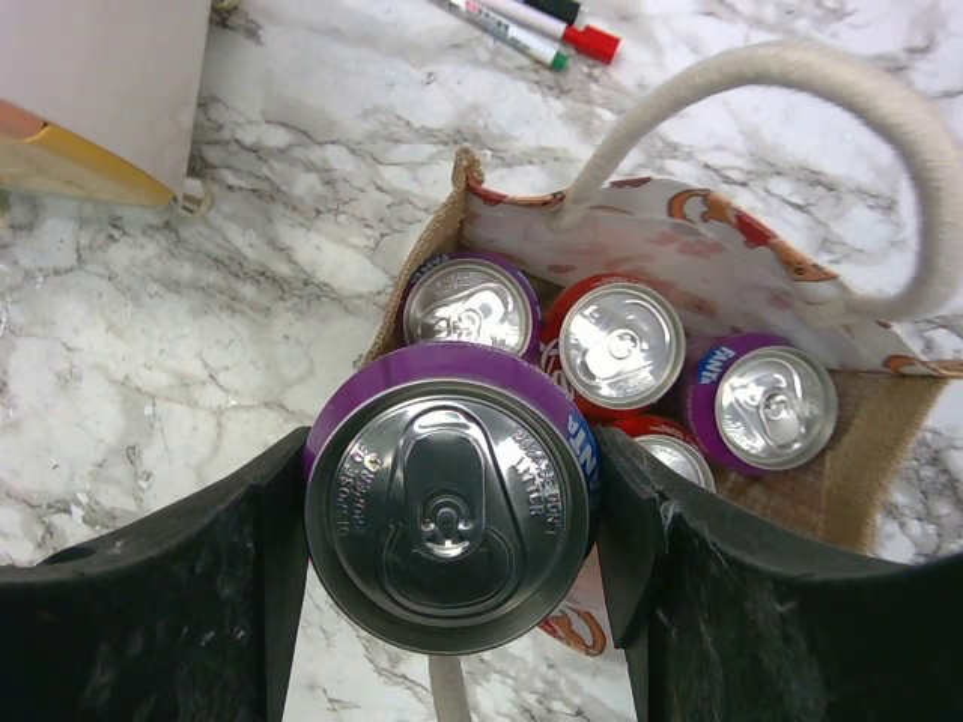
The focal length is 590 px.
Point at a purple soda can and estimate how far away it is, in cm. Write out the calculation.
Pixel: (453, 474)
Edges: (450, 343), (450, 653)
Size in the image = 653 - 343 = 310 px
Real size: about 6.2 cm
Distance from the camera = focal length * real size / size in the image = 590 * 6.2 / 310 = 11.8 cm
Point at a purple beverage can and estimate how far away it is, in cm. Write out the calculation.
Pixel: (760, 405)
Edges: (682, 403), (837, 403)
Size in the image = 837 - 682 = 155 px
Real size: about 6.5 cm
Distance from the camera = focal length * real size / size in the image = 590 * 6.5 / 155 = 24.7 cm
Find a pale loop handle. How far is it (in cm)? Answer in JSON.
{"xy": [807, 66], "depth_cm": 12.1}
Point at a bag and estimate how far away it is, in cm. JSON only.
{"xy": [730, 277], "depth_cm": 26.2}
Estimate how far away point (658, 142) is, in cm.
36.4
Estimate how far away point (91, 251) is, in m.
0.354
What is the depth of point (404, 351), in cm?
12.2
